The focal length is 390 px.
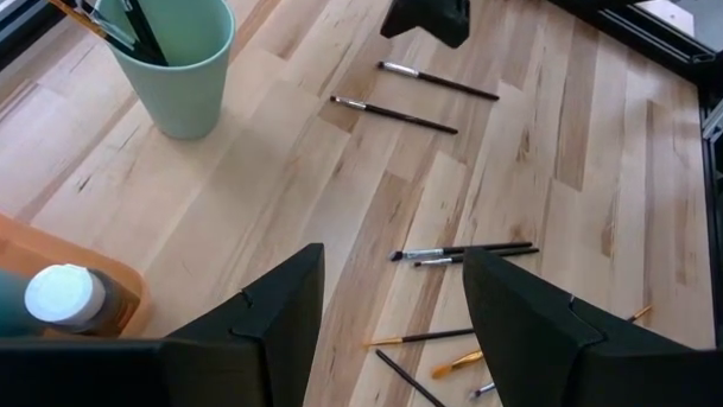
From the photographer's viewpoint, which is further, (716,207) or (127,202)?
(716,207)

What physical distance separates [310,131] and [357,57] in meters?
0.114

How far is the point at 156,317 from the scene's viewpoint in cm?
27.4

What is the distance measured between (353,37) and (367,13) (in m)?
0.046

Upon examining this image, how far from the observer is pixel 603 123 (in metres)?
0.495

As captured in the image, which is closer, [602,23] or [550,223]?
[550,223]

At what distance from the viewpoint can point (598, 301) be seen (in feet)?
1.276

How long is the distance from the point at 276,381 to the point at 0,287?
0.737 ft

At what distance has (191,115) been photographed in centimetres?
29.4

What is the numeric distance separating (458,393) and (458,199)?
176 millimetres

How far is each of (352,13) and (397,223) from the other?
10.10 inches

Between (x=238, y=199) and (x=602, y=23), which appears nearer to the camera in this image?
(x=238, y=199)

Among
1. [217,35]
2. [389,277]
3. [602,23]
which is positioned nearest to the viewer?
[217,35]

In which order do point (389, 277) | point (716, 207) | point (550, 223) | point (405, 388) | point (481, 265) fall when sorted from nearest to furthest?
point (481, 265) < point (405, 388) < point (389, 277) < point (550, 223) < point (716, 207)

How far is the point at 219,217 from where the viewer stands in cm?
31.3

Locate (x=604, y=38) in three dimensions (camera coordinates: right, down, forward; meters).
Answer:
(0.365, -0.248, 0.571)

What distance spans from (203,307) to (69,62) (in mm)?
241

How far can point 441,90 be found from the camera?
1.434 feet

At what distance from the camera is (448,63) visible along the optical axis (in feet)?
1.496

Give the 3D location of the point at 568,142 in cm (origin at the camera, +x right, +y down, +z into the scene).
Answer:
(25.0, -7.3, 46.2)

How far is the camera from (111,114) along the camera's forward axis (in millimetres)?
319

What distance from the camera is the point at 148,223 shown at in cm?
29.6

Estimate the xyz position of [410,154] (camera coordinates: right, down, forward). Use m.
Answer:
(0.049, -0.049, 0.391)
